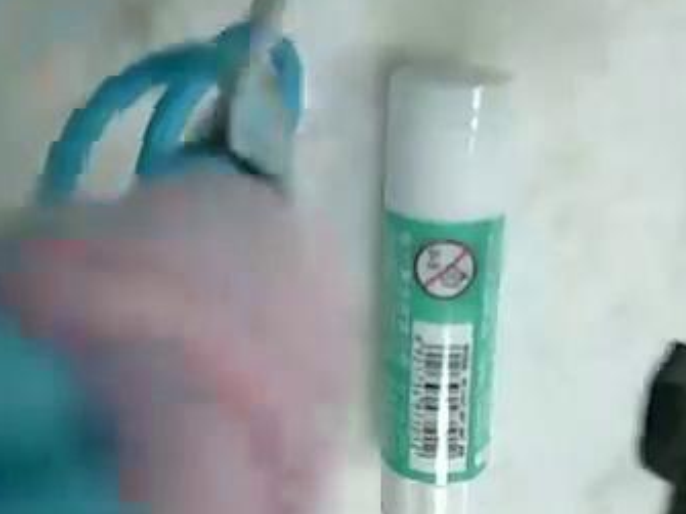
Measured from the camera, point 584,488 is 19.1 cm away.
From point 410,510 to point 416,15 it is 9.4 cm.
Of point 644,494 and point 416,15, the one farther from the camera is point 644,494.
Point 379,457 lies at roughly 18.7 cm from the camera.
The range from the camera to point 576,267 is 17.1 cm.
